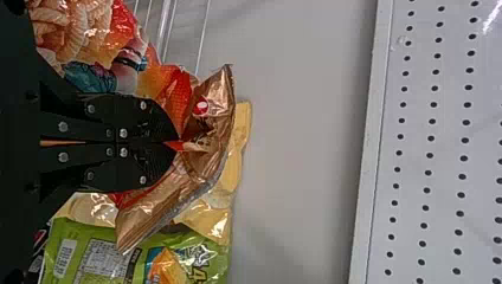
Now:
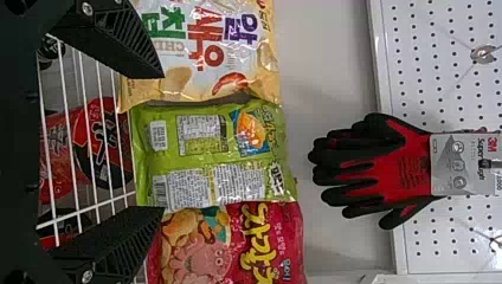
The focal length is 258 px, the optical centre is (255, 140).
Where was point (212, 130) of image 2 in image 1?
[116, 269]
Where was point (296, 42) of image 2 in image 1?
[266, 171]
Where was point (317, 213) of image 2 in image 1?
out of view
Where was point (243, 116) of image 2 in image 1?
[163, 257]
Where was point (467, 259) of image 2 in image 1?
out of view
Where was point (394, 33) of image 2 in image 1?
[392, 207]
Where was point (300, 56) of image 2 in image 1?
[266, 190]
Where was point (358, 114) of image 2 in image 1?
out of view
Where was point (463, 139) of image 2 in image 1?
out of view
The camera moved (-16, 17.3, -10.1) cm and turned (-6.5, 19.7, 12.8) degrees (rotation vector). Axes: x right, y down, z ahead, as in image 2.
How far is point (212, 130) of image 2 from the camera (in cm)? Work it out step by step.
Same point in image 1: (116, 269)
Lens distortion: small
Without the rotation = (116, 269) rotated by (6.5, -19.7, -12.8) degrees = (26, 306)
Shift in x = 26 - 212 = -186 px
Pixels from centre = 26 - 255 = -229 px
Depth = (focal length · move right - pixels from centre · move ahead) / shift = (258 · (-16) - (-229) · (-10.1)) / (-186) = (-4128 - 2312.9) / (-186) = -6440.9 / (-186) = 34.6 cm
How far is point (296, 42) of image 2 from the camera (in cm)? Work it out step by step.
Same point in image 1: (266, 171)
Lens distortion: small
Without the rotation = (266, 171) rotated by (6.5, -19.7, -12.8) degrees = (179, 149)
Shift in x = 179 - 296 = -117 px
Pixels from centre = 179 - 255 = -76 px
Depth = (focal length · move right - pixels from centre · move ahead) / shift = (258 · (-16) - (-76) · (-10.1)) / (-117) = (-4128 - 767.6) / (-117) = -4895.6 / (-117) = 41.8 cm
